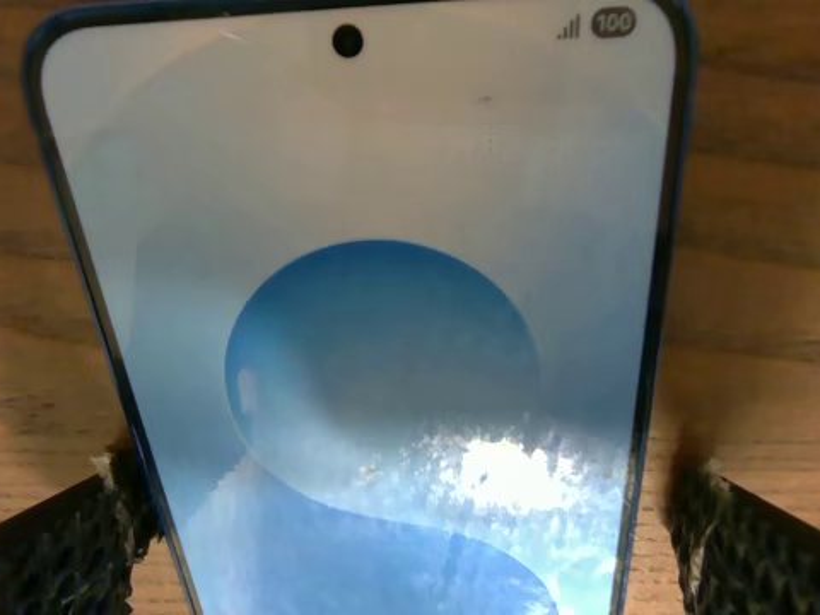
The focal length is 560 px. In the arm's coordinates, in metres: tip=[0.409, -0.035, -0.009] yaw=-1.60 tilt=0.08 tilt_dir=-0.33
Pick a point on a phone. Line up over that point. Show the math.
Phone: pixel (366, 178)
Spot straight below the gripper: (408, 504)
Offset right in the picture ≈ -0.007 m
Offset up in the picture ≈ 0.056 m
Picture right, in the arm's axes = (cos(yaw), sin(yaw)) = (cos(-1.60), sin(-1.60)) = (-0.029, -1.000)
Picture up, in the arm's axes = (-sin(yaw), cos(yaw)) = (1.000, -0.029)
Move = offset right × picture right + offset up × picture up = -0.007 × (-0.029, -1.000) + 0.056 × (1.000, -0.029) = (0.056, 0.005) m
Target = tip + move = (0.409, -0.035) + (0.056, 0.005) = (0.465, -0.030) m
Length of the move = √(0.056² + 0.005²) = 0.056 m
Lined up before the move (within 0.02 m)? 0.056 ≥ 0.02, so no
